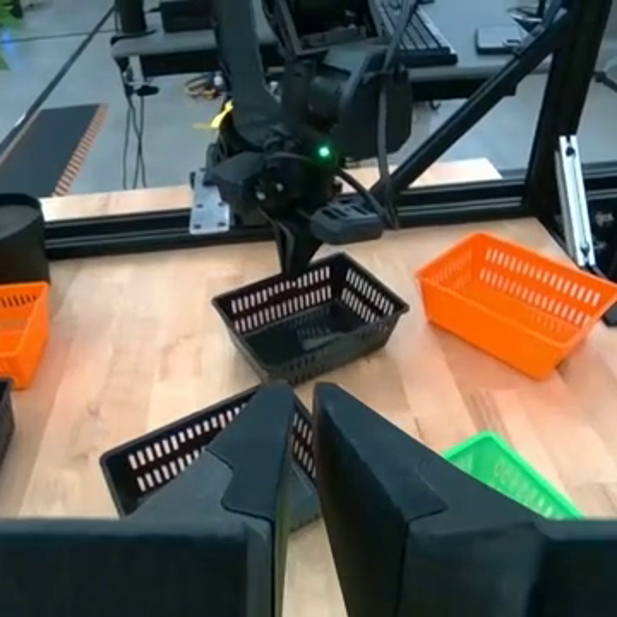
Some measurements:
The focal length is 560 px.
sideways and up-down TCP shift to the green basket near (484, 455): 15.5 cm to the right; 17.4 cm down
